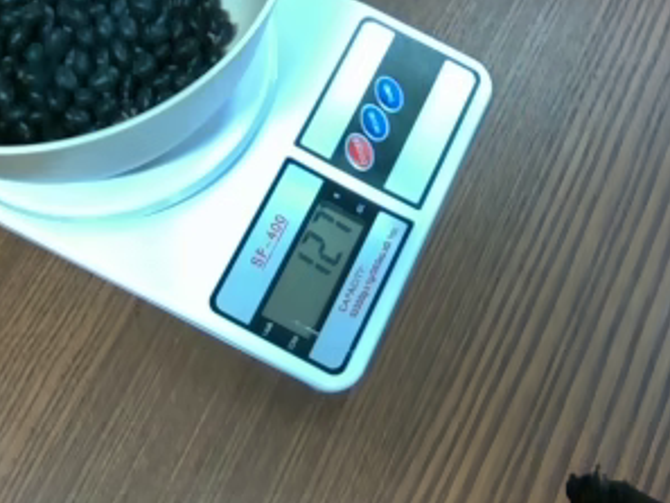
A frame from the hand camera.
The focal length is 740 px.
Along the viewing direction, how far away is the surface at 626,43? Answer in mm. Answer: About 347 mm.
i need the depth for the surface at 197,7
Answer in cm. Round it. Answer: About 27 cm.
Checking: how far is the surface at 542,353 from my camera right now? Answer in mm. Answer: About 300 mm.
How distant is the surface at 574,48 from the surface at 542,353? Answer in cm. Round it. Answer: About 14 cm.
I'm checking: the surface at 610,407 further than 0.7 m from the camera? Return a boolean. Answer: False
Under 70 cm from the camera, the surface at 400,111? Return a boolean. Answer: True
